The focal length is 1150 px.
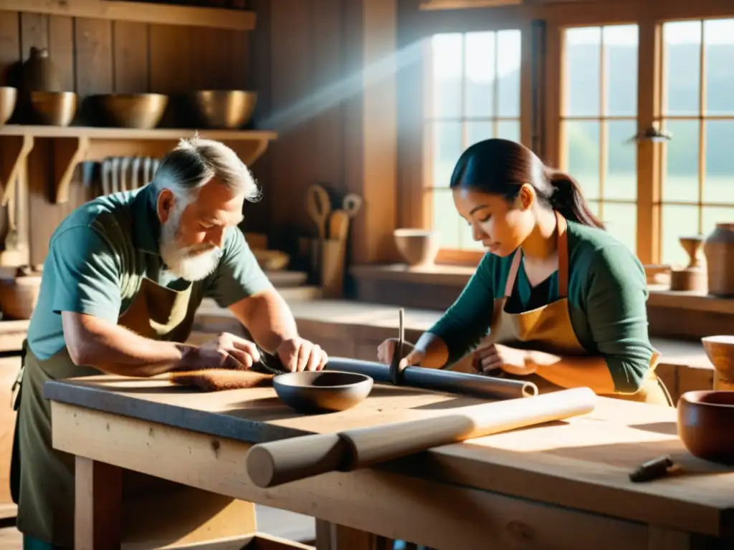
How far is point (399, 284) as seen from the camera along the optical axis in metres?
5.23

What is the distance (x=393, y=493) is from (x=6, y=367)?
108 inches

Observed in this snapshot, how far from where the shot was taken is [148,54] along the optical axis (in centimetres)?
535

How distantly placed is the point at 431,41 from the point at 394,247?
97cm

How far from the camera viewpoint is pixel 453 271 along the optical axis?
5.04 meters

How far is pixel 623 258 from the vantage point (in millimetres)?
3033

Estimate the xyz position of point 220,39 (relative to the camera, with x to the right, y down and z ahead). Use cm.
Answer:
(-71, -114, 555)

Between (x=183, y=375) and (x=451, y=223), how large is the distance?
2.75m

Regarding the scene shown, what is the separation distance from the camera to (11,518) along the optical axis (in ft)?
15.1

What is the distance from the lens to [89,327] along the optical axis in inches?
117

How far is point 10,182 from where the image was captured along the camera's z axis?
16.1 feet

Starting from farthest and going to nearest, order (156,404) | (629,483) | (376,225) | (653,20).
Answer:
(376,225) → (653,20) → (156,404) → (629,483)

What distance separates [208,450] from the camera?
2557 millimetres

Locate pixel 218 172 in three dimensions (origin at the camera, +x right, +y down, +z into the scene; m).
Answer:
(-0.41, -0.28, 3.16)

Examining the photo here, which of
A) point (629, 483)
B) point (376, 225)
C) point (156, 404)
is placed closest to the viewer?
point (629, 483)

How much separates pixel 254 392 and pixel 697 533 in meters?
1.23

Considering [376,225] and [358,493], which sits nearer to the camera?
[358,493]

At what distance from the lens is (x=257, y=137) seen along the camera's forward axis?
5.35 m

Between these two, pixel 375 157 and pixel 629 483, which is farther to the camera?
pixel 375 157

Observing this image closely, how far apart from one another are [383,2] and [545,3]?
0.77 metres

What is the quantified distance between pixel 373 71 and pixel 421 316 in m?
1.19

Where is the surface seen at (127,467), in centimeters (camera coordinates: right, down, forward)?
(-57, 46, 274)

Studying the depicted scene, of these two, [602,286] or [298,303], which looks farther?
[298,303]
